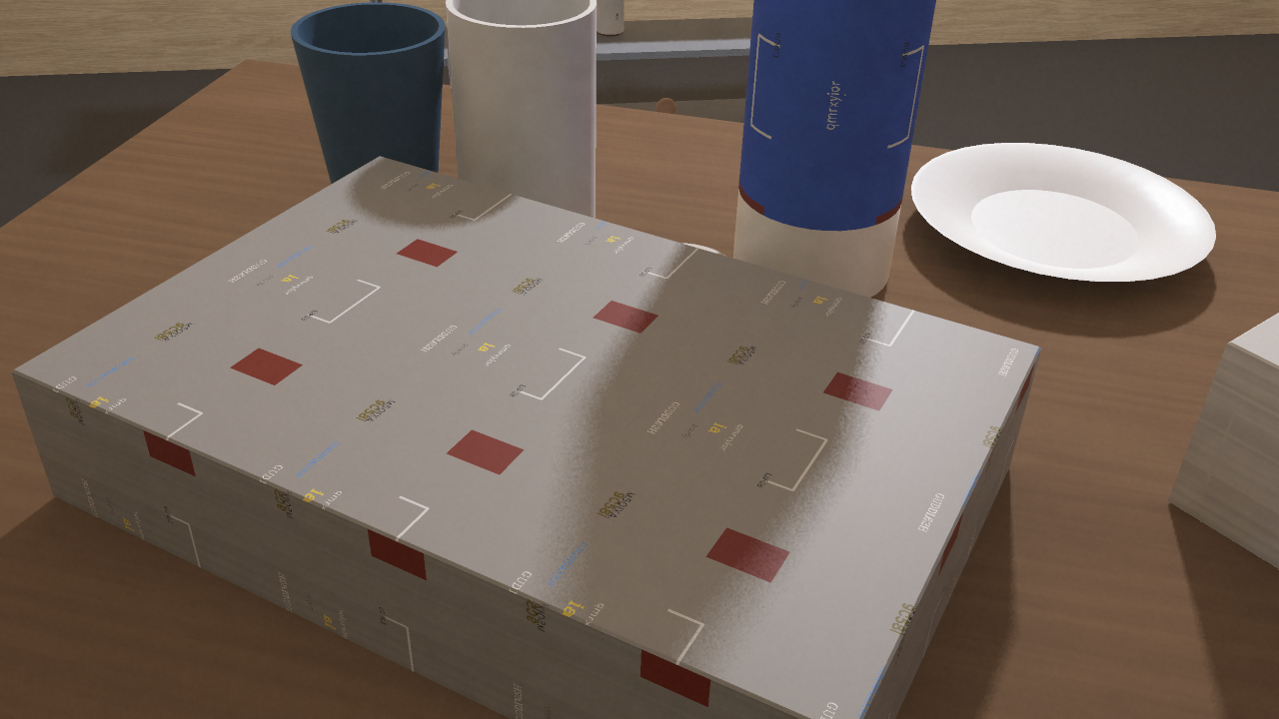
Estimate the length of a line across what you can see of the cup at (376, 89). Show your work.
True span ≈ 6.3 cm
Endpoints: (308, 97), (442, 82)
Span in the image = √((442 − 308)² + (97 − 82)²) = 135 px
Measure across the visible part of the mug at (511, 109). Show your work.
True span ≈ 6.6 cm
Endpoints: (453, 109), (595, 109)
Span in the image = 595 − 453 = 142 px
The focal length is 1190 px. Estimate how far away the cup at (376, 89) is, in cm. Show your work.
Distance from the camera = focal length × true span / span in the image = 1190 × 6.3 / 135 = 55.5 cm
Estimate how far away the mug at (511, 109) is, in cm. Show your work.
Distance from the camera = focal length × true span / span in the image = 1190 × 6.6 / 142 = 55.3 cm
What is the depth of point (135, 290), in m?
0.548
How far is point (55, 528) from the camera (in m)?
0.419
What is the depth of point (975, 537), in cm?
42.0
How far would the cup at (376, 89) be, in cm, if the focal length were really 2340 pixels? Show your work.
Distance from the camera = focal length × true span / span in the image = 2340 × 6.3 / 135 = 109.2 cm
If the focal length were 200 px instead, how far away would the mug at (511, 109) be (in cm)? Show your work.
Distance from the camera = focal length × true span / span in the image = 200 × 6.6 / 142 = 9.3 cm
